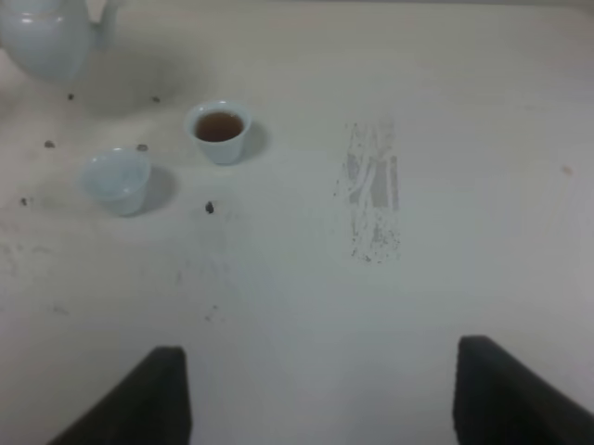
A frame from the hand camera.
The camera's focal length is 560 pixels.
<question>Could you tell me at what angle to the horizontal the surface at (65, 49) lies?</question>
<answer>About 88°</answer>
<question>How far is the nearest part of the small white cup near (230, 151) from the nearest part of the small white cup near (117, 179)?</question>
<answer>About 0.043m</answer>
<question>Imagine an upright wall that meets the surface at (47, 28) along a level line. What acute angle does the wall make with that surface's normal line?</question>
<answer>About 64°</answer>
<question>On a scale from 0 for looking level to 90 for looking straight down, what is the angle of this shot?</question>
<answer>About 51°</answer>
